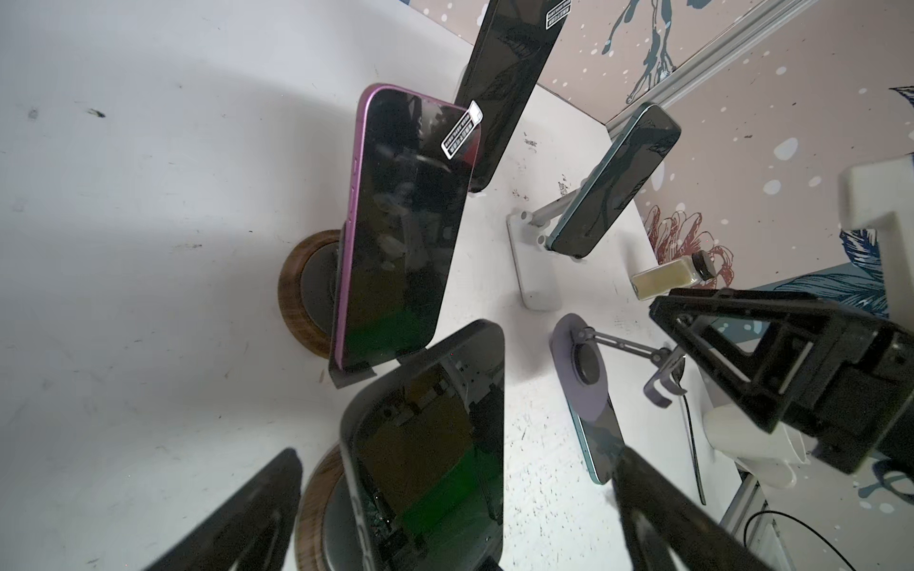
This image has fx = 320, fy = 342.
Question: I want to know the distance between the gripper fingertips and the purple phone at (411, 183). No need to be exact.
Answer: ~12 centimetres

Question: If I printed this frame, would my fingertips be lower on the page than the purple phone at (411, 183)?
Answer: yes

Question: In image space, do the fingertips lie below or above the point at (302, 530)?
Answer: above

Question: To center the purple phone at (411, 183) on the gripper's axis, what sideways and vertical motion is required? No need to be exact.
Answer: left by 2 centimetres and up by 6 centimetres

